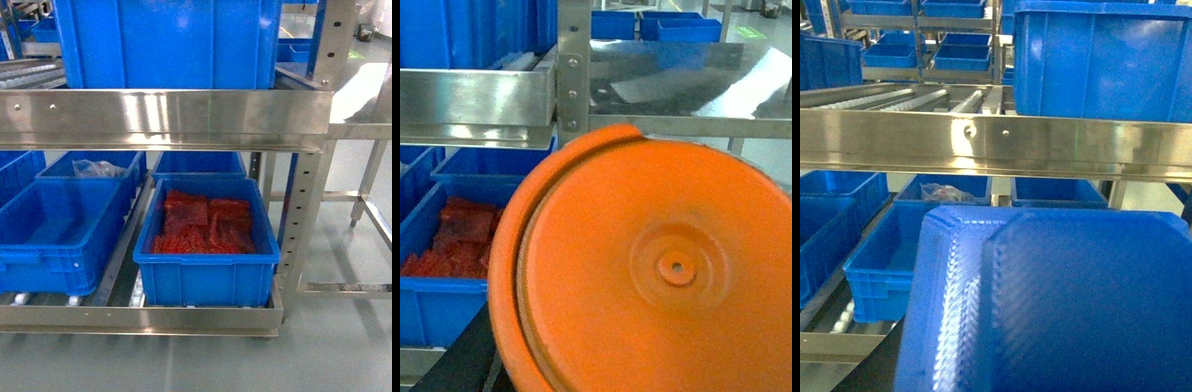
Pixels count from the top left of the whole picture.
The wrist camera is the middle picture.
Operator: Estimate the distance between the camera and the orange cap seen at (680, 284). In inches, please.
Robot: 2.8 in, roughly.
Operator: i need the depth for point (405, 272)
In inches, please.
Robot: It's 34.6 in away.
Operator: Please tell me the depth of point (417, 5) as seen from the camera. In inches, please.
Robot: Approximately 18.5 in.
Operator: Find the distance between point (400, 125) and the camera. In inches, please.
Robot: It's about 20.7 in away.
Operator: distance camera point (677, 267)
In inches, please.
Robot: The camera is 2.8 in from point (677, 267).
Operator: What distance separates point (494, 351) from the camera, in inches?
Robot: Around 2.7 in.
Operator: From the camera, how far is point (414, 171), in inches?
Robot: 50.5 in.
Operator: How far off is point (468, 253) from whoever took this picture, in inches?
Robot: Approximately 38.4 in.
